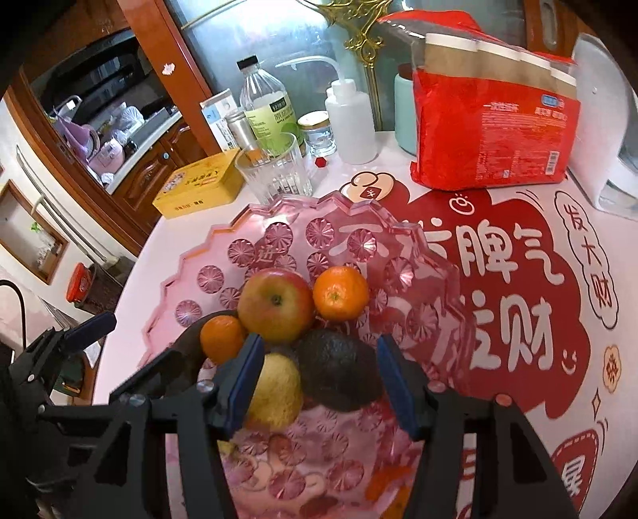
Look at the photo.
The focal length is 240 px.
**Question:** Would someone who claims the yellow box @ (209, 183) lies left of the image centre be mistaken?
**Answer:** no

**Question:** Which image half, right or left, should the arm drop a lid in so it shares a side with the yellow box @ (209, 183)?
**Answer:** left

